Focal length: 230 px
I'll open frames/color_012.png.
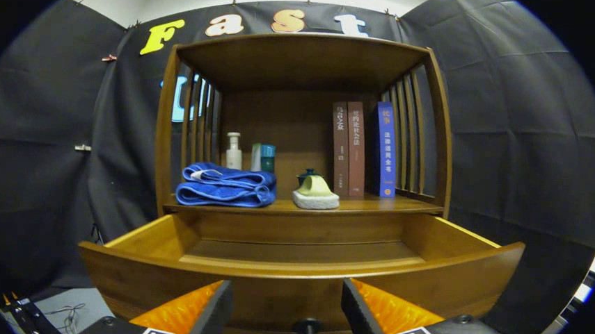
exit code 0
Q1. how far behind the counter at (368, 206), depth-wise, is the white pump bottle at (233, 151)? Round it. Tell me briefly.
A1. 20 centimeters, approximately.

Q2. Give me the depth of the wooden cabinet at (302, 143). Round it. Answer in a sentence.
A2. The wooden cabinet at (302, 143) sits about 72 centimeters away.

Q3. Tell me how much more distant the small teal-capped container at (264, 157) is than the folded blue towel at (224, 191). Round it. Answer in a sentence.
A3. The gap is 22 centimeters.

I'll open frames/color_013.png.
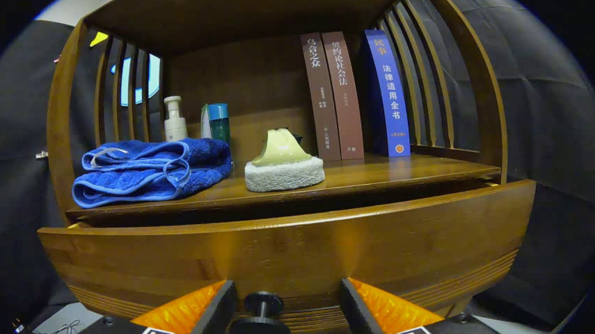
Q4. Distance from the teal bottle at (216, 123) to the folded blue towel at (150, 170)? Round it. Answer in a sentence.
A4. It's about 22 centimeters.

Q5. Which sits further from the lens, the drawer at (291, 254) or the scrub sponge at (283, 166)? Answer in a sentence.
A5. I think the scrub sponge.

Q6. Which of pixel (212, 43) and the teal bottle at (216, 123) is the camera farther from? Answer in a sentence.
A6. The farther one is pixel (212, 43).

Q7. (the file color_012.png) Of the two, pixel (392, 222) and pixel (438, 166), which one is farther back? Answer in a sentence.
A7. My answer is pixel (392, 222).

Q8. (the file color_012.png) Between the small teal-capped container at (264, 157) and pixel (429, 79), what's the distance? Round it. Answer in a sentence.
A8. My estimate is 47 centimeters.

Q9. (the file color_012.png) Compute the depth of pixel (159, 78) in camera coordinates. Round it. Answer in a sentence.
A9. It's about 102 centimeters away.

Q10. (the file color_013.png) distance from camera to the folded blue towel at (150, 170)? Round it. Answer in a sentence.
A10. That's 19 centimeters.

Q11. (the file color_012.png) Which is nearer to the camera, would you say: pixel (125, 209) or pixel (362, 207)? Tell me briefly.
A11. Pixel (362, 207).

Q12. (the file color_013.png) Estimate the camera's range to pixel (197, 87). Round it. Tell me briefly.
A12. Roughly 50 centimeters.

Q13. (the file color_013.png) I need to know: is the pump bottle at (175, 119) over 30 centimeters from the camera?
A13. Yes.

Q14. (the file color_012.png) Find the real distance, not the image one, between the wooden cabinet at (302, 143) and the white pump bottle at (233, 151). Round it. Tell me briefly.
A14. About 23 centimeters, straight-line.

